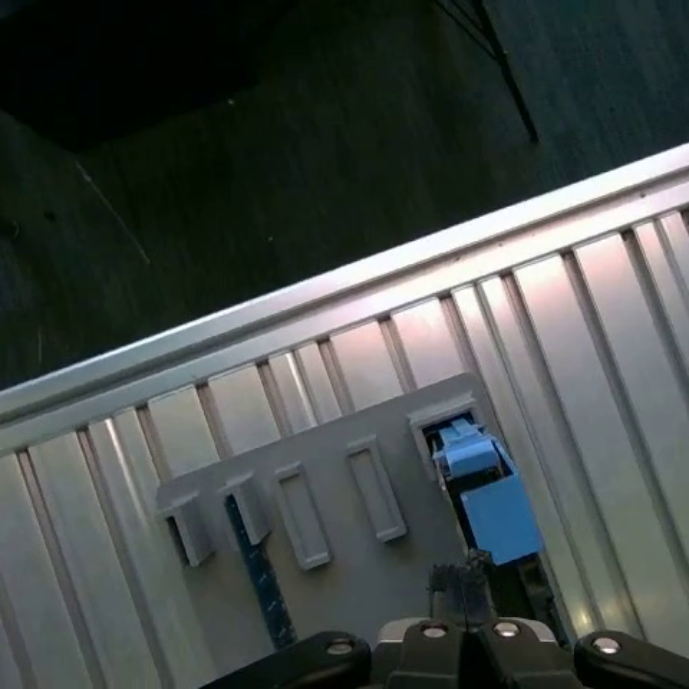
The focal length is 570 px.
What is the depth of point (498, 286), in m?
0.35
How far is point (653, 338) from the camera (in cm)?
34.7
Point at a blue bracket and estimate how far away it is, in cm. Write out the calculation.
Position in the image: (503, 524)
Edges: (461, 501), (518, 475)
Size in pixels = √((518 − 461)² + (501 − 475)²) = 63 px
Real size ≈ 2.1 cm
Depth = focal length × real size / size in pixels = 570 × 2.1 / 63 = 19.0 cm
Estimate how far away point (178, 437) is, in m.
0.34
